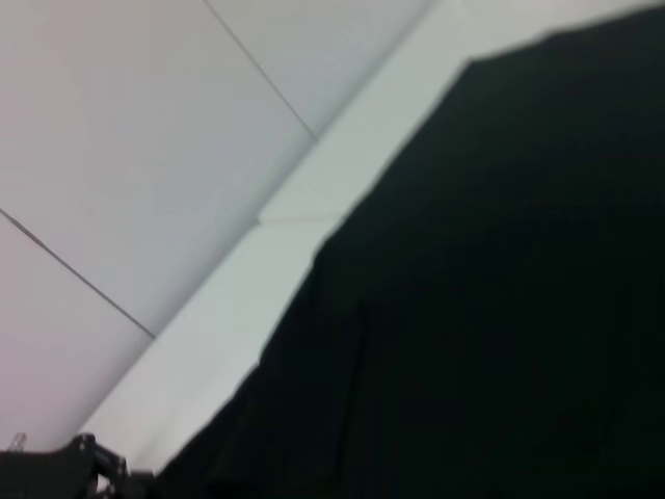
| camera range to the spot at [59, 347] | 80.0 cm |
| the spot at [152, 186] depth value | 85.5 cm |
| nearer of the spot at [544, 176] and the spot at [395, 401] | The spot at [395, 401] |
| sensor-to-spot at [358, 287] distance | 58.2 cm |
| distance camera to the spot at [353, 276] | 60.4 cm |
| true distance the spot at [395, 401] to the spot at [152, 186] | 54.2 cm |
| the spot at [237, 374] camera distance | 62.3 cm |
